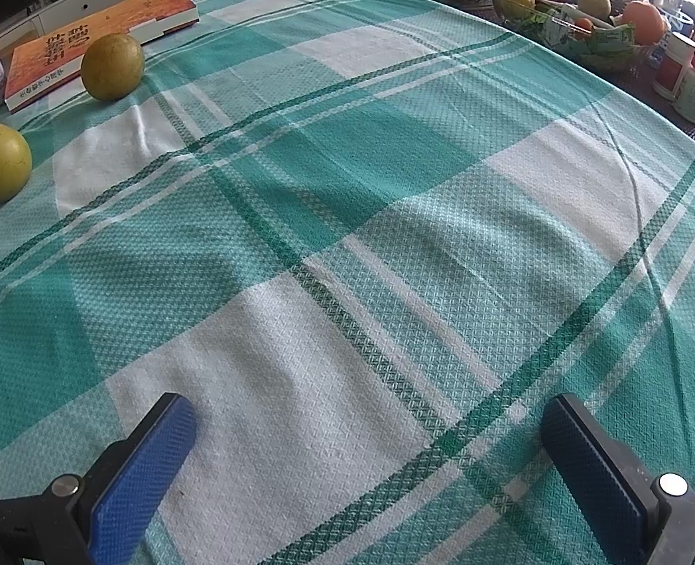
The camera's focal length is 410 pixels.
1. What's the distance from my viewpoint to pixel (595, 0)? A rough figure will do.
381 mm
2. What's the 3D distance pixel (189, 266) to pixel (308, 124)? A rough figure will do.
96 mm
3. Check the photo: how much farther is pixel (308, 124) than pixel (415, 276)? A rough figure will do.
56 mm
